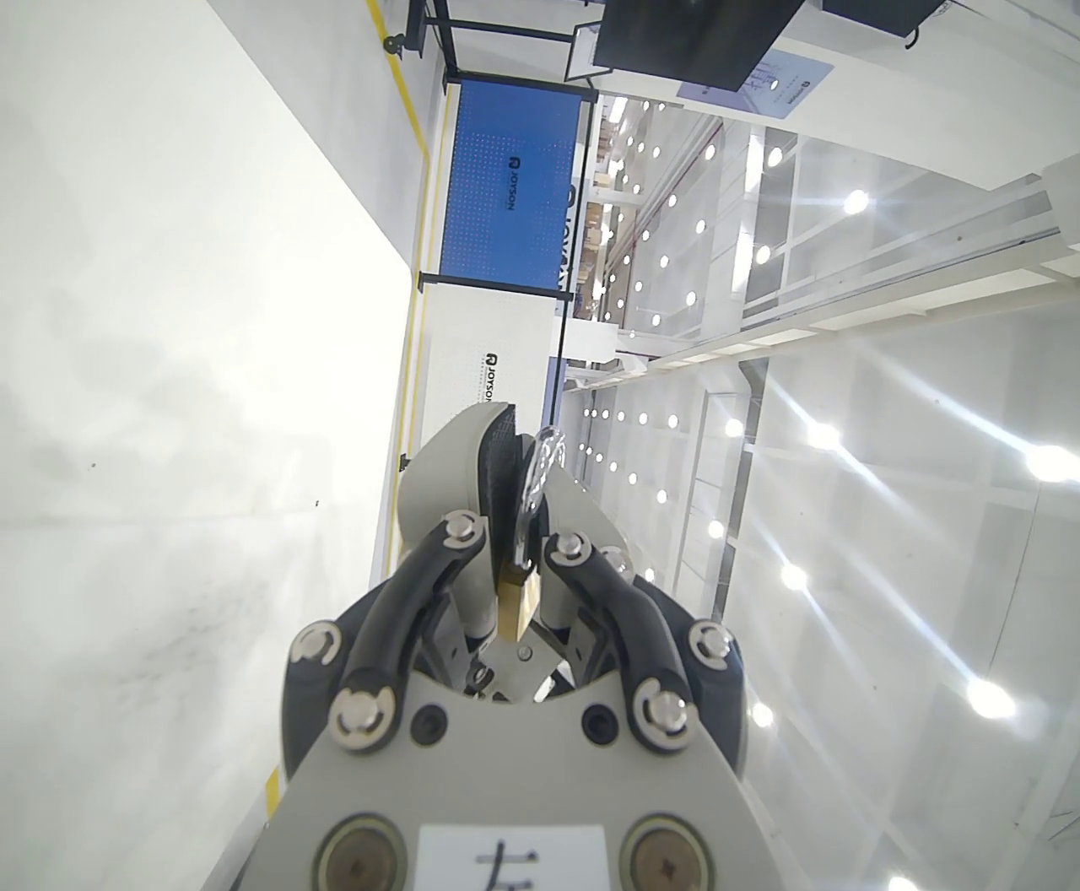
**How wide is the blue panel from the gripper's point of view? Tell me briefly.**
Approximately 0.89 m.

**Along its longest axis, how long is the blue panel? Answer in a sentence.**
I'd say 1.41 m.

**If I'm looking through this camera, how far away is the blue panel? Tell me briefly.**
Roughly 2.99 m.

